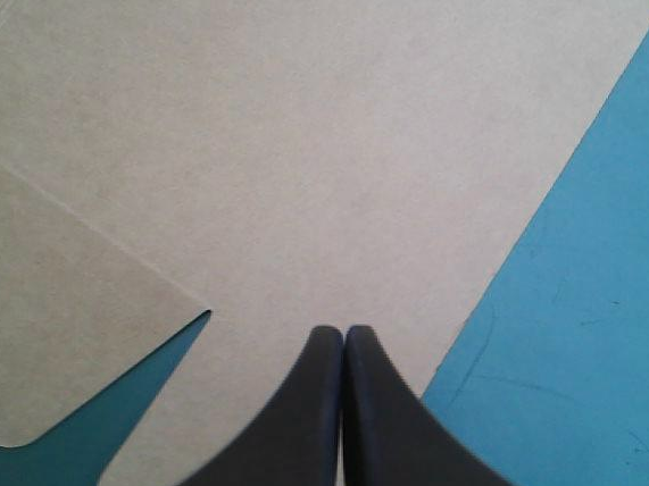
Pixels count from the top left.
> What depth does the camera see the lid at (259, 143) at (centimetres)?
27.5 centimetres
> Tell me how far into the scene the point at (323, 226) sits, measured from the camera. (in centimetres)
26.7 centimetres
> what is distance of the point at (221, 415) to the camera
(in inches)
9.8 inches
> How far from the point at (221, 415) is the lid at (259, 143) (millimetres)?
127 millimetres
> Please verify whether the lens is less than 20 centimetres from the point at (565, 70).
no
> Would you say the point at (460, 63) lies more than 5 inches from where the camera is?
yes
